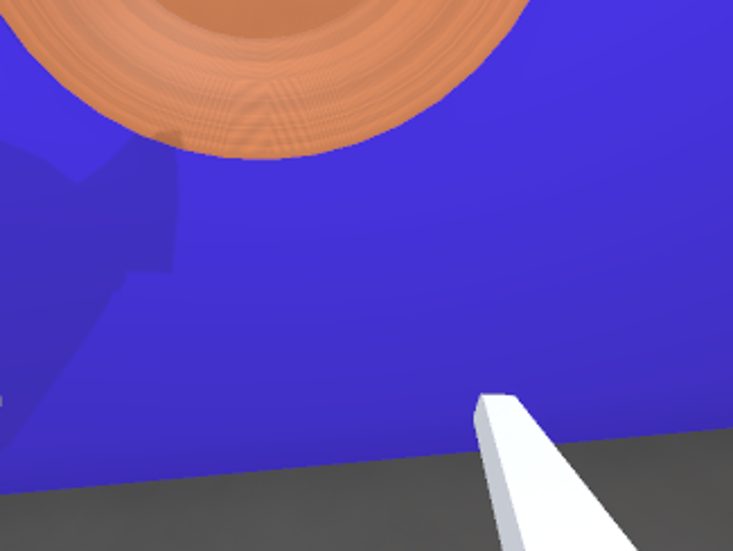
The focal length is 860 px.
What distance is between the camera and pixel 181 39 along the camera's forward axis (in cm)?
36.0

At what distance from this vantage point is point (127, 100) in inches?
14.19

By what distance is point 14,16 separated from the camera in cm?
32.8

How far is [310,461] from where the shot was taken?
55.9 cm

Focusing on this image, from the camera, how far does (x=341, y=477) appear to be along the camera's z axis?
55.4 cm

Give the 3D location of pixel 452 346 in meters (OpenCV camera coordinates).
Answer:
(0.047, 0.040, 0.501)

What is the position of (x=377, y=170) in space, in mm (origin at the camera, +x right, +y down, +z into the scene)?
(5, -51, 420)

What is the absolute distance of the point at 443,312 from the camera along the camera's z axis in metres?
0.484

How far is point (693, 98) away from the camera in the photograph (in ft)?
1.349

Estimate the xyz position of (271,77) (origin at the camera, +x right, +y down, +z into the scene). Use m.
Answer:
(-0.041, -0.086, 0.373)

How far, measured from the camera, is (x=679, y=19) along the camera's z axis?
38.6 centimetres

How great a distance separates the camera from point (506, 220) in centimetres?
44.6
